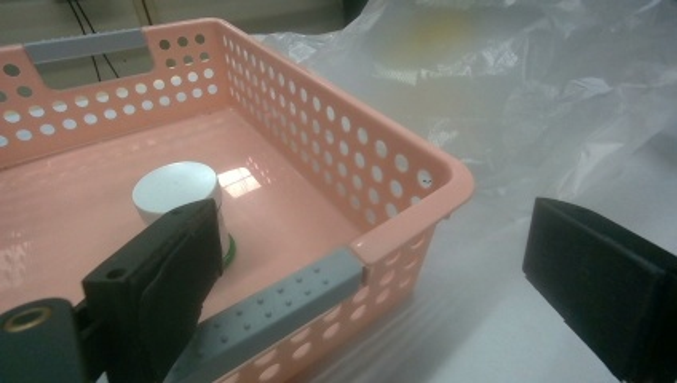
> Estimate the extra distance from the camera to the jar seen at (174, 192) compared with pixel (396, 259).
approximately 2.3 centimeters
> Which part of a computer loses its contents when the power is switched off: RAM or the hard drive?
RAM
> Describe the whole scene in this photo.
A pink plastic basket with round holes and grey handles sits on a pale surface, with a white, round-topped container inside it. Crinkled translucent plastic lies behind and to the right. Two dark gripper fingers reach in from the left and right edges.
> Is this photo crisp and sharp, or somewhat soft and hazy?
Somewhat soft and hazy
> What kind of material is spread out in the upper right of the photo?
Clear, crinkled plastic sheeting
